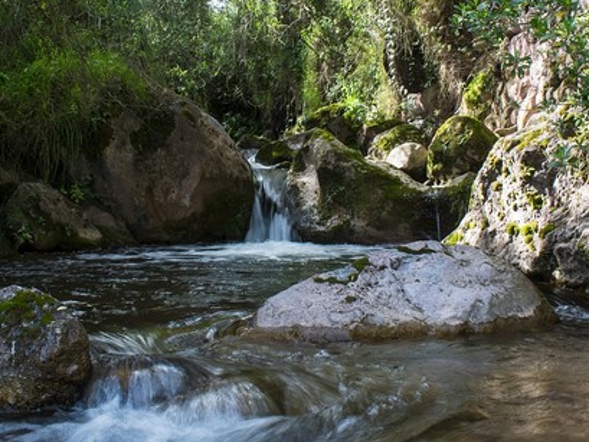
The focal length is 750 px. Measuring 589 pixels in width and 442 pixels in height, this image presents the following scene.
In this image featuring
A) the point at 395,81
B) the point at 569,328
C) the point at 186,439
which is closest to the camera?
the point at 186,439

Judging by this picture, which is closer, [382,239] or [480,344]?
[480,344]

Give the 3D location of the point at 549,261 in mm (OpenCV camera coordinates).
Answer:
(2040, 320, 6066)

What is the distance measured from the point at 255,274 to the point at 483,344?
309 centimetres

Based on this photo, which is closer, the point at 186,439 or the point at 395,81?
the point at 186,439

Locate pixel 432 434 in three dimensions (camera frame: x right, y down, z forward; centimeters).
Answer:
(56, 86, 309)

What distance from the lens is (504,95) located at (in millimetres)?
10279

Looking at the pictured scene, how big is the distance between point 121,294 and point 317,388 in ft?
9.14

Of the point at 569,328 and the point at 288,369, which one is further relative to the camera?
the point at 569,328

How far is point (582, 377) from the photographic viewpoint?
3.78 metres

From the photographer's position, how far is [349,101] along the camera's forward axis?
13.6m

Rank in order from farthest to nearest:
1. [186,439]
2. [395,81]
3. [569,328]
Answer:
[395,81] → [569,328] → [186,439]

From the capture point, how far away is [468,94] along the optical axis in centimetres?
1113

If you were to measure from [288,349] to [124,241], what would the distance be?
17.8 feet

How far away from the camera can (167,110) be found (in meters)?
10.3

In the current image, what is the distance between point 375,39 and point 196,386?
33.3 feet

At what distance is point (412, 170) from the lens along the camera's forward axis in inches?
429

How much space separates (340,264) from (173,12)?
3011 millimetres

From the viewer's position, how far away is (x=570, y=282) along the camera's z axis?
5808 millimetres

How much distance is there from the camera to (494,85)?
10.7 meters

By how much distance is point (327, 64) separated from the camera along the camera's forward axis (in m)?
15.8

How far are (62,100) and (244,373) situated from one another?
21.4 feet

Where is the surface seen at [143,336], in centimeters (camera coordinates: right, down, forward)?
(-95, 72, 477)
